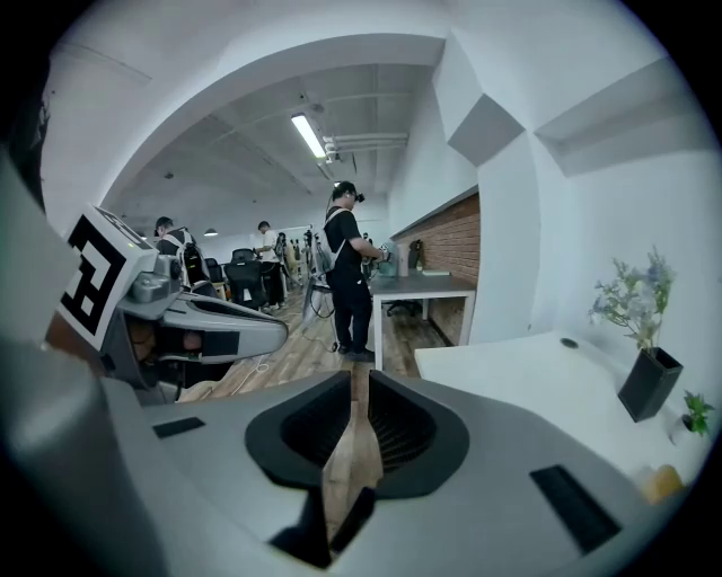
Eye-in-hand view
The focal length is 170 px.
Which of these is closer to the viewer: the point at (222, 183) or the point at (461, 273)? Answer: point at (461, 273)
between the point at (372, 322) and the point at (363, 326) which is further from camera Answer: point at (372, 322)
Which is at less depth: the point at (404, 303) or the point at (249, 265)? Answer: point at (249, 265)
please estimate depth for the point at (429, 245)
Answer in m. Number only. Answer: 2.22
